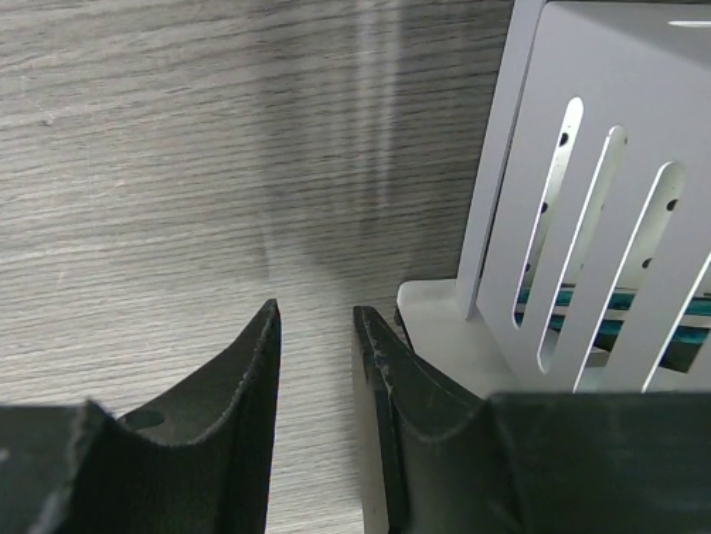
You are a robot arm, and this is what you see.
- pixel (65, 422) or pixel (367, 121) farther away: pixel (367, 121)
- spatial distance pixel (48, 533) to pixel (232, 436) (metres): 0.039
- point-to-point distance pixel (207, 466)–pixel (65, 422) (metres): 0.021
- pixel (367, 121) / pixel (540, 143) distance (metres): 0.041
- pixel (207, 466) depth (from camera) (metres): 0.051
